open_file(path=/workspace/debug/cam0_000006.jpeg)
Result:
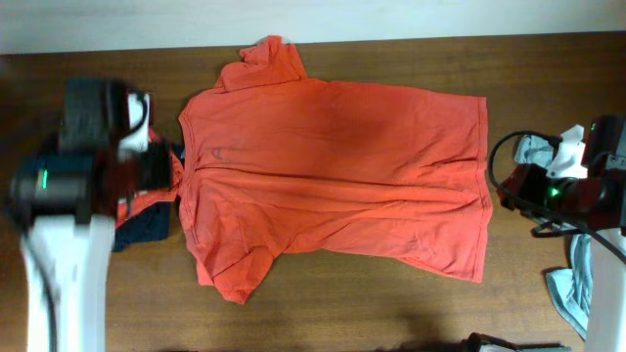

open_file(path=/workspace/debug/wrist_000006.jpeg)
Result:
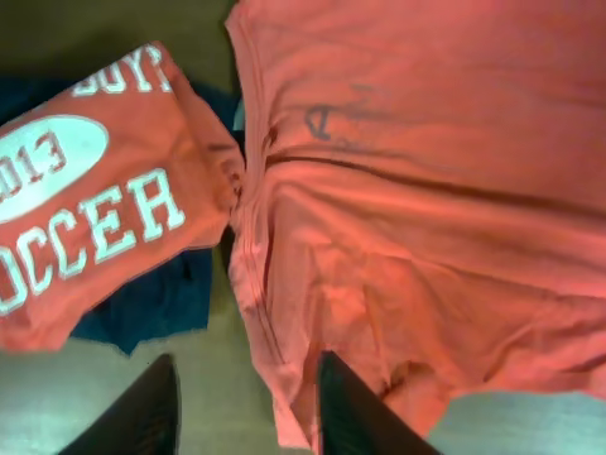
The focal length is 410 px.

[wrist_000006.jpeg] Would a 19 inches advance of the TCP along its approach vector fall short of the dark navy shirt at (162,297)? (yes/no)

no

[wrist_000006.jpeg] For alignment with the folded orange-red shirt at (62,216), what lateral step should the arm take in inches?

left: 5.8 inches

